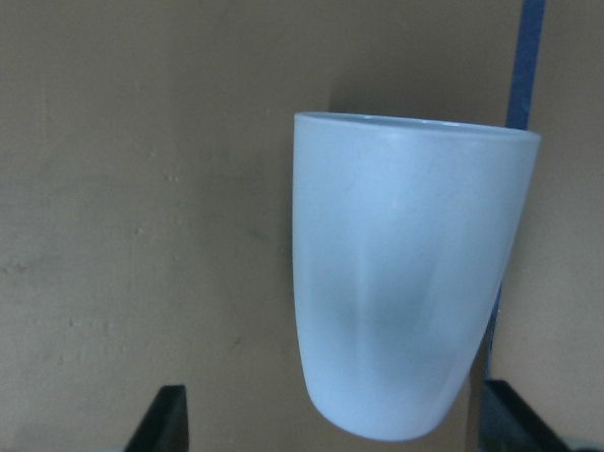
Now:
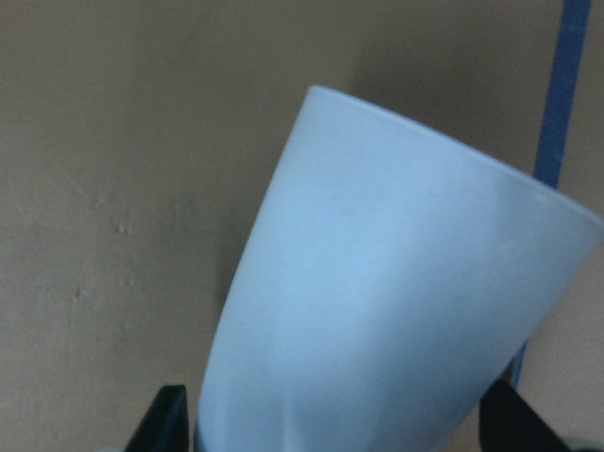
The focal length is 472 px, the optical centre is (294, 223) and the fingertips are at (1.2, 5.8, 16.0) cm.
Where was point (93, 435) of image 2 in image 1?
[151, 348]
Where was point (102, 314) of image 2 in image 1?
[156, 248]
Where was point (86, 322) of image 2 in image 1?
[144, 255]
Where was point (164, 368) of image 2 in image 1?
[207, 292]
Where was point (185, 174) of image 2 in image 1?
[220, 130]
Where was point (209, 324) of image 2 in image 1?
[244, 255]
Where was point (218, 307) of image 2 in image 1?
[251, 241]
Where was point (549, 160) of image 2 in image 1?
[518, 112]
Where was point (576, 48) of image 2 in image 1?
[537, 16]
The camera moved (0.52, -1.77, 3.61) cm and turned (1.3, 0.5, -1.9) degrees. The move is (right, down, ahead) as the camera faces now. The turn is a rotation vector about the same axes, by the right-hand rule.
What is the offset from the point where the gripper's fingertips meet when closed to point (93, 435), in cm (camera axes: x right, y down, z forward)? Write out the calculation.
Same point in image 1: (151, 348)
Lens distortion: small
With the camera's turn undone = (151, 348) rotated by (-1.3, -0.5, 1.9) degrees = (141, 355)
Shift in y = 355 - 435 = -80 px
Pixels from centre = 355 - 223 = 132 px
Depth = (focal length * move down - pixels from centre * move ahead) / shift = (472 * (-1.77) - 132 * 3.61) / (-80) = (-835.44 - 476.52) / (-80) = -1311.96 / (-80) = 16.4 cm
Right of the camera = (x - centre x) * depth / focal length = (93 - 294) * 16.4 / 472 = -7.0 cm
Down from the camera = (y - centre y) * depth / focal length = (435 - 223) * 16.4 / 472 = 7.4 cm
From the fingertips = (right, down, depth) - fingertips = (-7.0, 7.4, 16.4) - (1.2, 5.8, 16.0) = (-8.2, 1.6, 0.4) cm
Is that point where the fingertips would close? no
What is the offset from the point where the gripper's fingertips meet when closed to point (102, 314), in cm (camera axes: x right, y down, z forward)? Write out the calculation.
Same point in image 1: (156, 248)
Lens distortion: small
With the camera's turn undone = (156, 248) rotated by (-1.3, -0.5, 1.9) degrees = (150, 254)
Shift in y = 254 - 314 = -60 px
Pixels from centre = 254 - 223 = 31 px
Depth = (focal length * move down - pixels from centre * move ahead) / shift = (472 * (-1.77) - 31 * 3.61) / (-60) = (-835.44 - 111.91) / (-60) = -947.35 / (-60) = 15.8 cm
Right of the camera = (x - centre x) * depth / focal length = (102 - 294) * 15.8 / 472 = -6.4 cm
Down from the camera = (y - centre y) * depth / focal length = (314 - 223) * 15.8 / 472 = 3.0 cm
From the fingertips = (right, down, depth) - fingertips = (-6.4, 3.0, 15.8) - (1.2, 5.8, 16.0) = (-7.6, -2.8, -0.2) cm
Is that point where the fingertips would close? no
